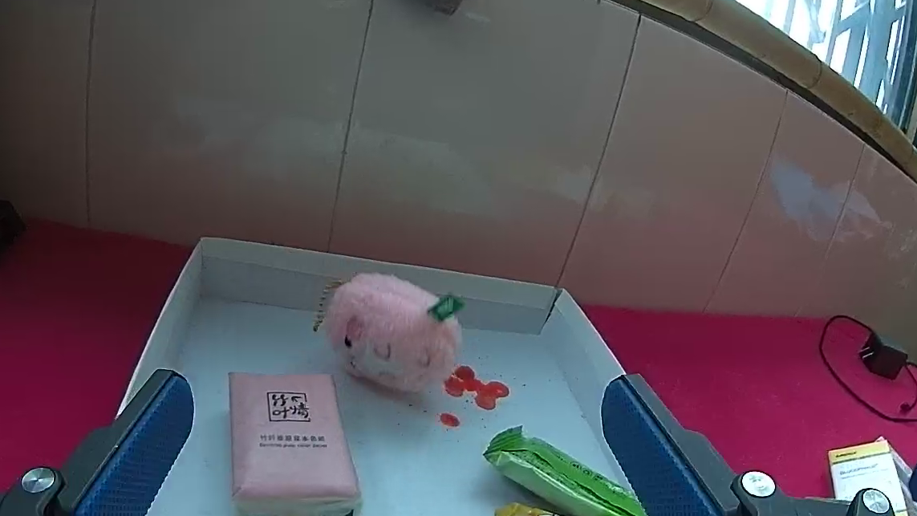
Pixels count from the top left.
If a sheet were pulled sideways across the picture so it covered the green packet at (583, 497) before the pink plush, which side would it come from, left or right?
right
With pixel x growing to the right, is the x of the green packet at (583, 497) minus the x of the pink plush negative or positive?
positive
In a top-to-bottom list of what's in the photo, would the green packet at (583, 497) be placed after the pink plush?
yes
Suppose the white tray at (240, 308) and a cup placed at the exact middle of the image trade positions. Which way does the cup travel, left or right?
left
